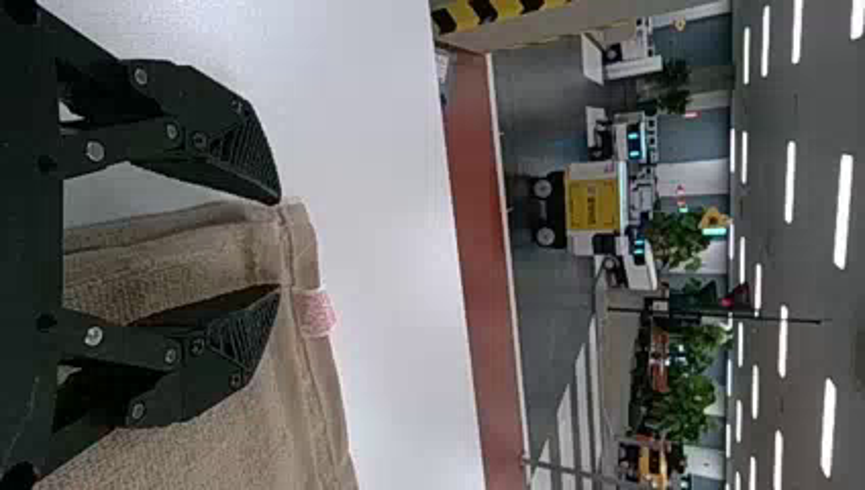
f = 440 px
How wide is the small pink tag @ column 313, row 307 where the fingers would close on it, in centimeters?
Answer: 1.7 centimeters
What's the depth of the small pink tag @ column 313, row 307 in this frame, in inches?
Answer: 8.6 inches
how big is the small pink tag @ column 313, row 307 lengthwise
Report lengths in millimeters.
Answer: 25 millimeters
